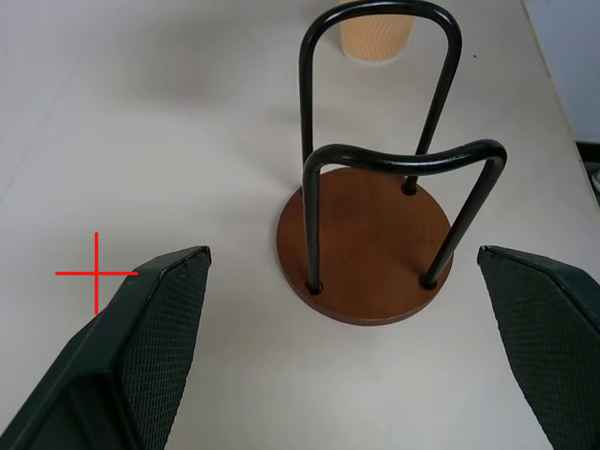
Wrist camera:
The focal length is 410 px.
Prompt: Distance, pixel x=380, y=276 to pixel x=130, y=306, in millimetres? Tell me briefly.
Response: roughly 179 millimeters

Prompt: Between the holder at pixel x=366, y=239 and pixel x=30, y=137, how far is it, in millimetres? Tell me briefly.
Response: Around 266 millimeters, point to point.

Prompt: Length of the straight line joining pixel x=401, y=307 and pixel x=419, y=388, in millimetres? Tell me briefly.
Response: Around 42 millimeters.

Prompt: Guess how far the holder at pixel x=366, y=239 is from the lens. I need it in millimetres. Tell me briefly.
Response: The camera is 244 millimeters from the holder at pixel x=366, y=239.

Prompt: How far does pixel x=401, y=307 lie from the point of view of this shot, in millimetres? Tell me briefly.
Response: Its depth is about 219 millimeters.

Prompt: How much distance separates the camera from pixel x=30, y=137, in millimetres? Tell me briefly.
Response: Depth: 308 millimeters.

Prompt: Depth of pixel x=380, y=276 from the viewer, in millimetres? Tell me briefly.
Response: It's 231 millimeters away.

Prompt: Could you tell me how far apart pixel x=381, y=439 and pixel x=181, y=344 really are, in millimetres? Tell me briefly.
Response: Estimated: 153 millimeters.

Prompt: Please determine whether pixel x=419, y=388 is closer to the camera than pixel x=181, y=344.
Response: No

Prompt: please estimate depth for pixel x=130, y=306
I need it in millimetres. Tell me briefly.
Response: The camera is 68 millimeters from pixel x=130, y=306.

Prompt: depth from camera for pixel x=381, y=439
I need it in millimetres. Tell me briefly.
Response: Its depth is about 196 millimeters.

